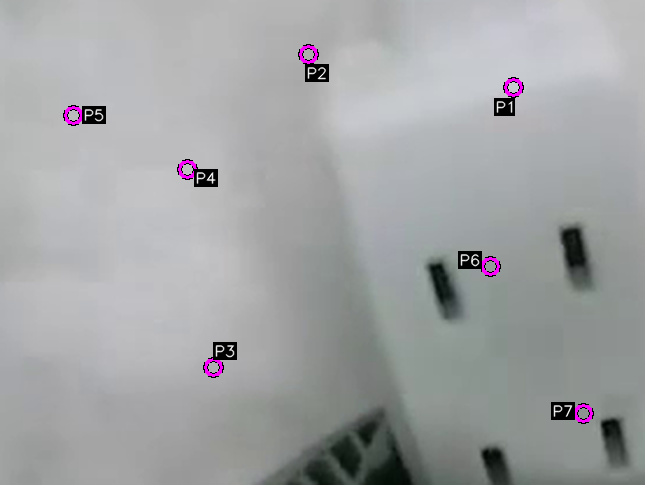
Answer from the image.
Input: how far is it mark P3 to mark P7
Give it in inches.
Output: 1.5 in
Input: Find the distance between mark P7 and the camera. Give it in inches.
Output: 4.1 in
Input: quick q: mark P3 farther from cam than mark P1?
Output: yes
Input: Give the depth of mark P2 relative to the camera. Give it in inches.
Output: 3.6 in
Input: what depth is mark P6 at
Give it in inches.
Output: 3.8 in
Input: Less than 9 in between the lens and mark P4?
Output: yes
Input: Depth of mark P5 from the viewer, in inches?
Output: 3.7 in
